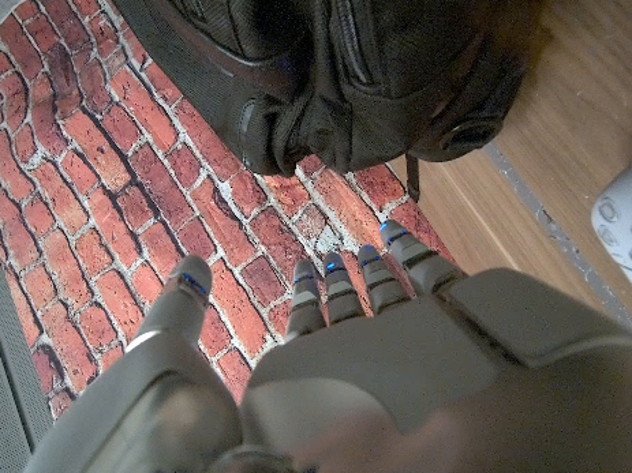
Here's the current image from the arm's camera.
the spot at (235, 367) observed depth:
55.9 centimeters
measured depth of the spot at (388, 108):
14.8 centimeters
the spot at (68, 127) z distance from camera:
65.0 centimeters
